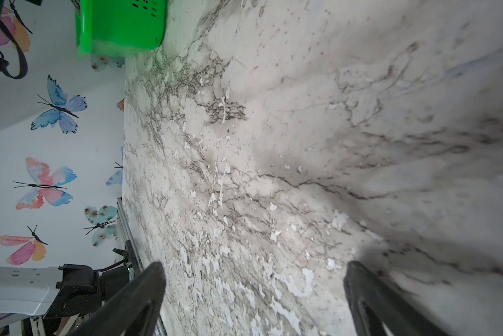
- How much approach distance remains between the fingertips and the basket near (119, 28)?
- 9.1 inches from the fingertips.
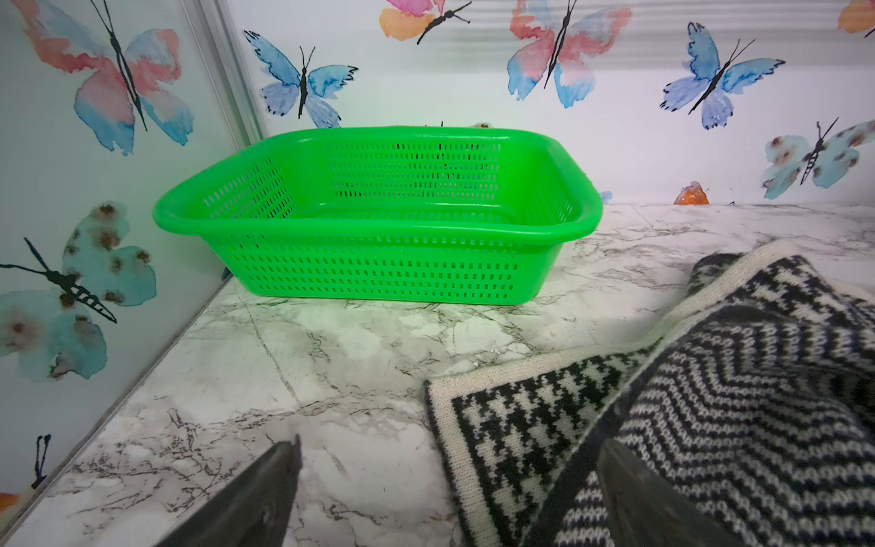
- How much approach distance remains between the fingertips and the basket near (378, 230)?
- 5.8 inches from the fingertips.
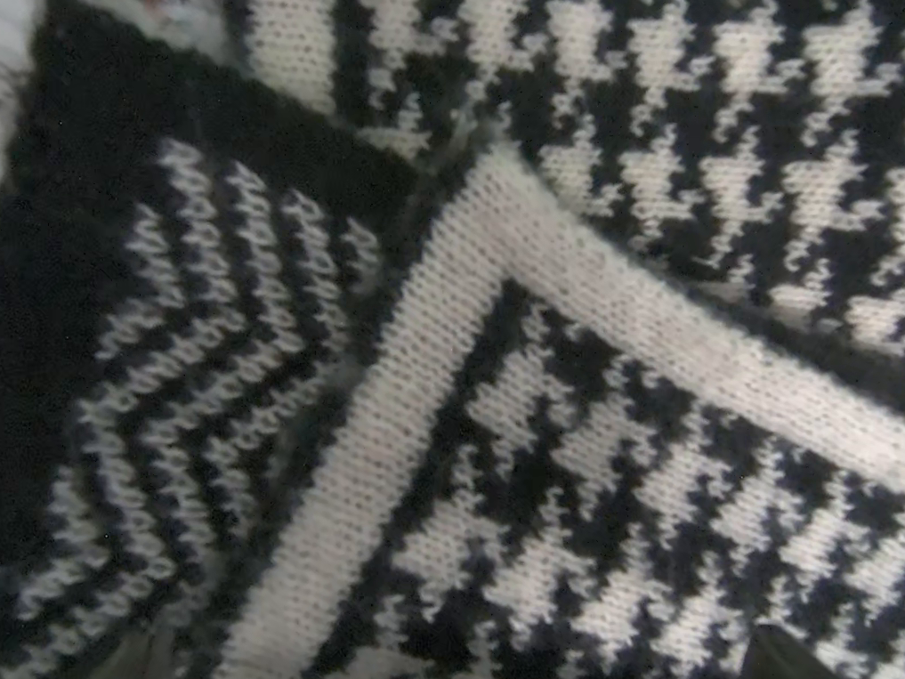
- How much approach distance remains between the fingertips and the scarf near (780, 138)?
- 2.3 inches from the fingertips.
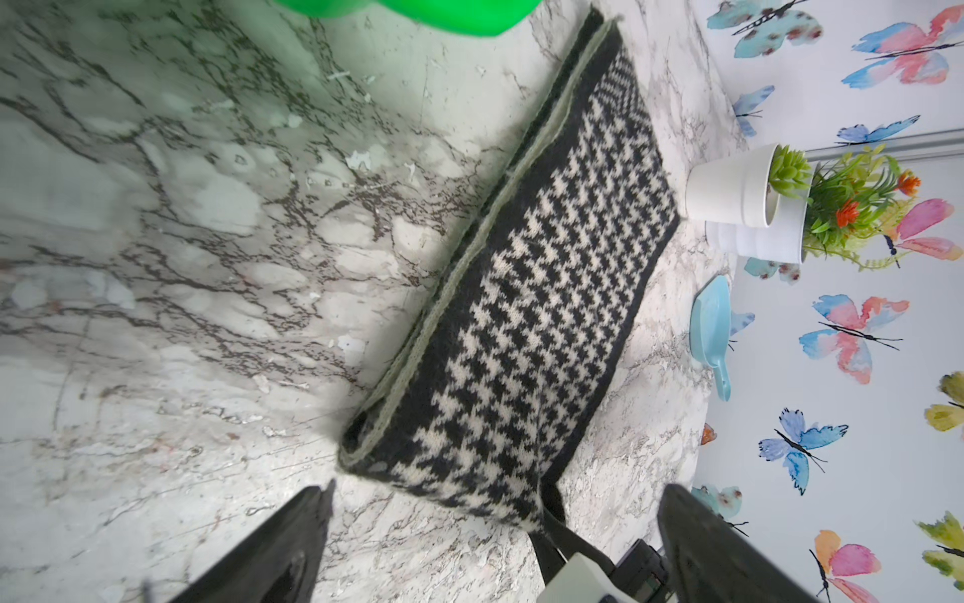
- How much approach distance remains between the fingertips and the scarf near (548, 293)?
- 6.6 inches from the fingertips.
